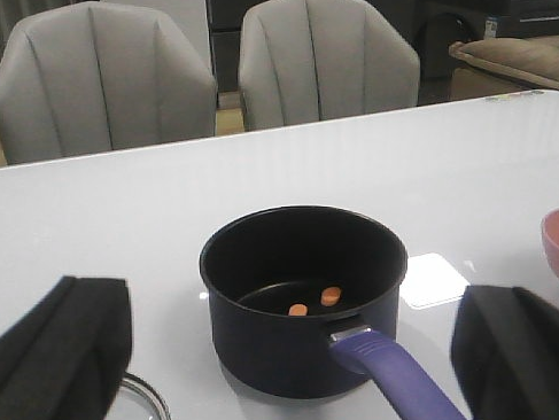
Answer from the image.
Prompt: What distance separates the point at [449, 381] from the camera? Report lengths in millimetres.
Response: About 452 mm.

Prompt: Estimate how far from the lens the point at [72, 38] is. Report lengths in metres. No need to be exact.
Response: It's 1.28 m away.

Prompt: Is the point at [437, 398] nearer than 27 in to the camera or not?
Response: Yes.

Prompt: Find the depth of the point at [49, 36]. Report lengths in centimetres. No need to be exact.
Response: I'd estimate 125 cm.

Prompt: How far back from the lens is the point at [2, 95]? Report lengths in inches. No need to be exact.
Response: The depth is 46 in.

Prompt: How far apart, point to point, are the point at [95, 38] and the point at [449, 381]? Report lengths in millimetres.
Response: Roughly 1153 mm.

